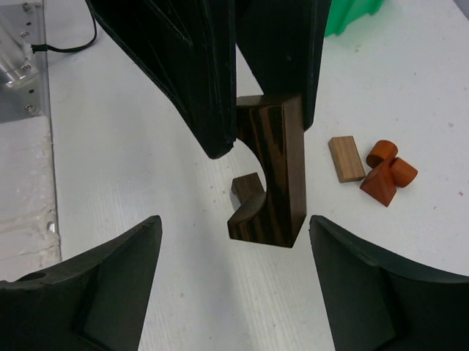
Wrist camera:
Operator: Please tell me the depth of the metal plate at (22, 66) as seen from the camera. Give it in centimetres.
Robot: 36.5 cm
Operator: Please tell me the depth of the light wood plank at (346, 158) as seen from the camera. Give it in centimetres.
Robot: 36.1 cm
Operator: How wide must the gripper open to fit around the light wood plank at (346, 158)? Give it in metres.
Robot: 0.033 m
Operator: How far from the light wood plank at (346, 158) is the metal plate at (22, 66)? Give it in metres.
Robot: 0.429 m
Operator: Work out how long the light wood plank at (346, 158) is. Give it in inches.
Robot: 2.4 in
